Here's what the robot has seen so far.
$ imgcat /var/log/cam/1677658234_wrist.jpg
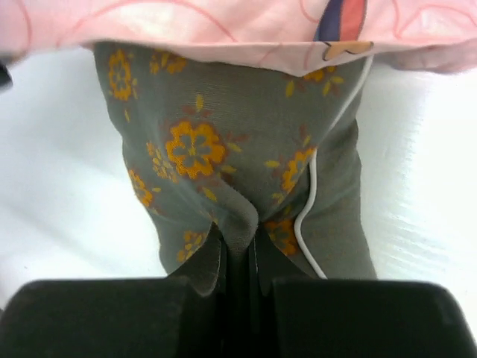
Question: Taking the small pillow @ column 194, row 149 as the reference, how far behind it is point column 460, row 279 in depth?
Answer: 2.0cm

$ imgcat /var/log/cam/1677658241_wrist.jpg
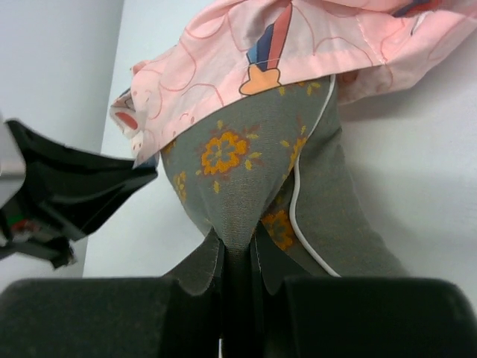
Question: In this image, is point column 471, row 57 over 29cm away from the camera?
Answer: no

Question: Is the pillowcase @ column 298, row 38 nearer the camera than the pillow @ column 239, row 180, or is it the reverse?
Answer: the pillow

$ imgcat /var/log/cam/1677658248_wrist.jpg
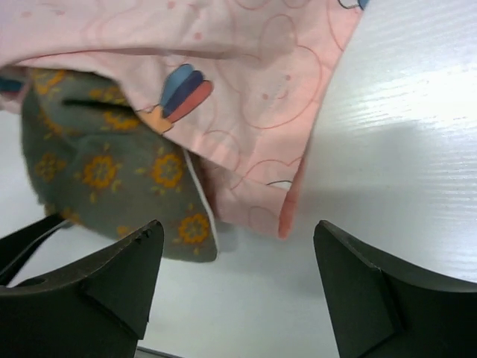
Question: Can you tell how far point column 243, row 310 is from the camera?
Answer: 25.6cm

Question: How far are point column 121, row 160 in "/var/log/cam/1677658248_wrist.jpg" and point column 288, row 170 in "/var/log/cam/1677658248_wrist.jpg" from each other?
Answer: 12.4cm

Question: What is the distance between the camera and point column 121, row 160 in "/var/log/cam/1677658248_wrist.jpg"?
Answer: 21.9cm

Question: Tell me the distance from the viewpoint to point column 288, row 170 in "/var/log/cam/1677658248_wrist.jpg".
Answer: 20.5cm

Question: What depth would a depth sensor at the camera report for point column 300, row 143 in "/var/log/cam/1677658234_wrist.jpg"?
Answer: 13.9cm

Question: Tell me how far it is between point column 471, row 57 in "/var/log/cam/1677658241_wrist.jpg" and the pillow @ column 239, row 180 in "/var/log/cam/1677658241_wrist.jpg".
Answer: 20.1cm

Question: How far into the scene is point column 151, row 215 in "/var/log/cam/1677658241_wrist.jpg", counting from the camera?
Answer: 48.1cm

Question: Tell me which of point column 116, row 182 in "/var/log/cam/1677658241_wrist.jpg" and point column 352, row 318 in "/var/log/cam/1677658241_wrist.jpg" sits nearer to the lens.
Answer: point column 352, row 318 in "/var/log/cam/1677658241_wrist.jpg"

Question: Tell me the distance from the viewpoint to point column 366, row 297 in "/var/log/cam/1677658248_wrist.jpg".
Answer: 8.7cm

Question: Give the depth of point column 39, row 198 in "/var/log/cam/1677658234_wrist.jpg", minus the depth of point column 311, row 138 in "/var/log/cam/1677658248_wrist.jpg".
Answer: 9.2cm

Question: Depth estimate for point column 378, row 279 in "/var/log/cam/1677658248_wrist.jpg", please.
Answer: 8.0cm

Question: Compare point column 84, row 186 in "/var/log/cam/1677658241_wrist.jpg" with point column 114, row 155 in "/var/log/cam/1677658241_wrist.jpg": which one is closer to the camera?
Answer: point column 84, row 186 in "/var/log/cam/1677658241_wrist.jpg"

